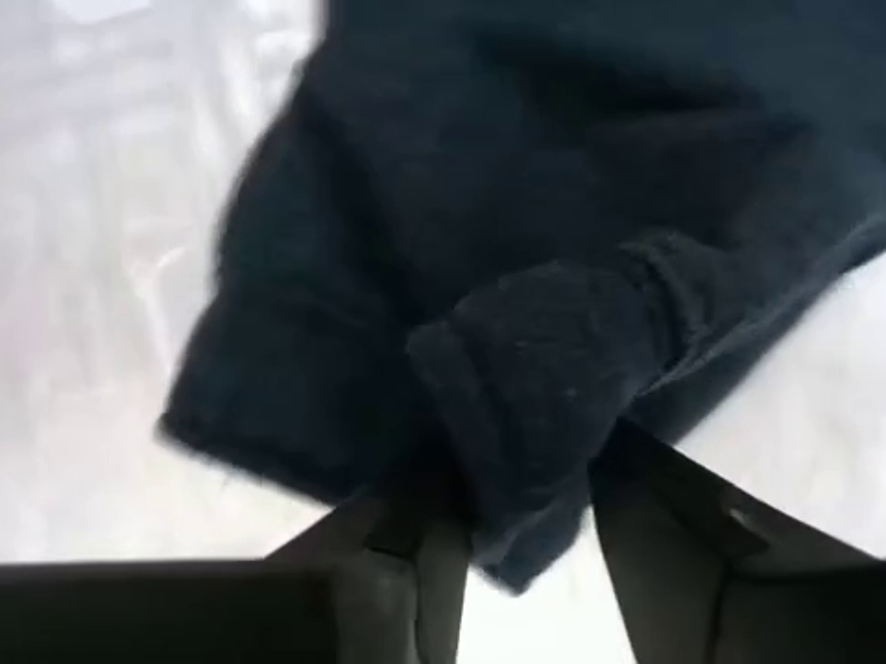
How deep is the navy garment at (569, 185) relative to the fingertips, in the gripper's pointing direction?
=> 0.055 metres forward.
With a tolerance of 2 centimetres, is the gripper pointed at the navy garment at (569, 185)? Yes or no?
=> No
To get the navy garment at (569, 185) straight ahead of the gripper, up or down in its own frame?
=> Up.
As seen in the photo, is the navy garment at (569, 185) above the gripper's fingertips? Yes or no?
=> Yes.
